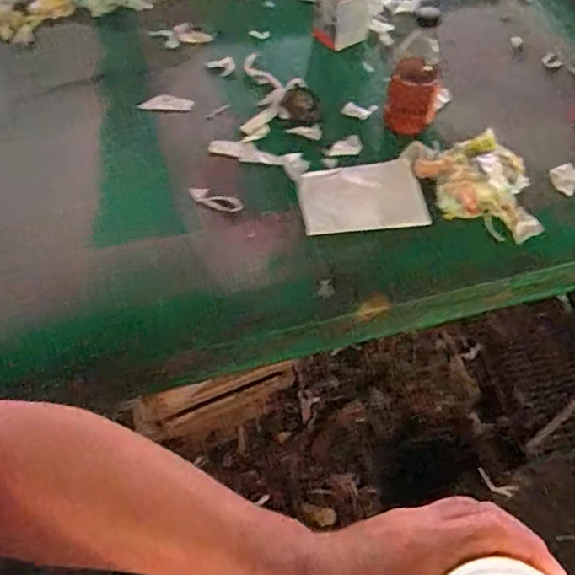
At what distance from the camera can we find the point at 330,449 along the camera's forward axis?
1.51 m

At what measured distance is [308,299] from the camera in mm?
689

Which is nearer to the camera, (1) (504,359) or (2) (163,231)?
(2) (163,231)

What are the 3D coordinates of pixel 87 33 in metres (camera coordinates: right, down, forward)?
(-0.329, -0.418, 0.932)

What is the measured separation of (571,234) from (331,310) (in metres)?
0.32

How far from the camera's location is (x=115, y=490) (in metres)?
0.40

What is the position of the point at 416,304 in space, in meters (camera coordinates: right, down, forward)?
(0.151, 0.019, 0.696)

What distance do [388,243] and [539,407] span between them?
1.08m

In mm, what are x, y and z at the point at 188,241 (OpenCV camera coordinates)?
(-123, -58, 722)

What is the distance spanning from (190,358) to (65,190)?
0.29 metres

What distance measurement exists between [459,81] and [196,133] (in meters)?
0.42

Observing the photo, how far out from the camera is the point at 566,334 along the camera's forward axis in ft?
5.15

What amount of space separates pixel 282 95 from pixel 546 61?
42.5 centimetres

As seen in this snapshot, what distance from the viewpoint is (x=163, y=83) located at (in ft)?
2.86

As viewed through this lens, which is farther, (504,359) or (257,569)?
(504,359)

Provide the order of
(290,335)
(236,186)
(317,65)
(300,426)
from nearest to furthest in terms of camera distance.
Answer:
(290,335)
(236,186)
(317,65)
(300,426)

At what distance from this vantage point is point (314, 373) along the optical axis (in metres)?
1.48

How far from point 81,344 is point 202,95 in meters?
0.41

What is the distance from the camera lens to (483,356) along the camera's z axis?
5.200ft

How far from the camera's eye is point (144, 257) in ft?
2.35

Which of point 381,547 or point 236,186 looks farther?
point 236,186

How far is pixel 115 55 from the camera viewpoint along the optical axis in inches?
35.25

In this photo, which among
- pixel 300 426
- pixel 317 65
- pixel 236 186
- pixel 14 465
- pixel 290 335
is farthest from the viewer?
pixel 300 426
